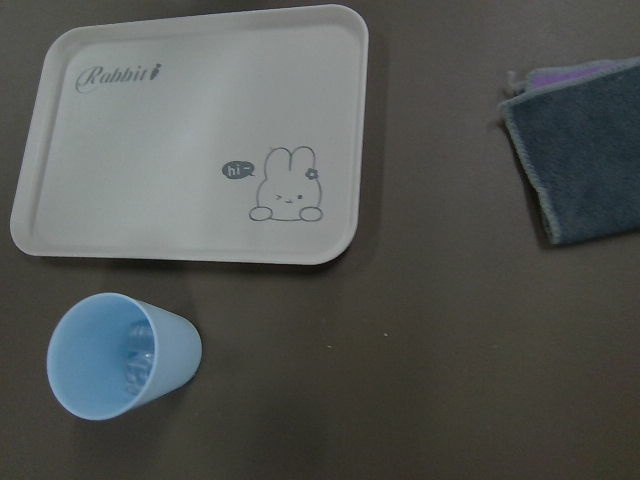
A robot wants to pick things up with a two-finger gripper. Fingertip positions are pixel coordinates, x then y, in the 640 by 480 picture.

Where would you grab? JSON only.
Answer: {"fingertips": [[136, 423], [142, 289]]}

